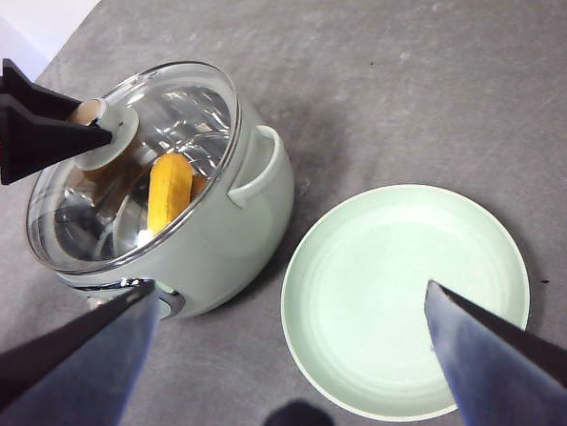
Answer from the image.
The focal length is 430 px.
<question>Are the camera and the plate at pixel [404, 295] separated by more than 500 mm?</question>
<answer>no</answer>
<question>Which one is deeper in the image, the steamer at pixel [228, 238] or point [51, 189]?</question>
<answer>point [51, 189]</answer>
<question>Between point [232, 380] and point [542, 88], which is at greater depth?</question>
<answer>point [542, 88]</answer>
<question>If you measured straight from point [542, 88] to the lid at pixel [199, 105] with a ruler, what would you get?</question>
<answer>340 mm</answer>
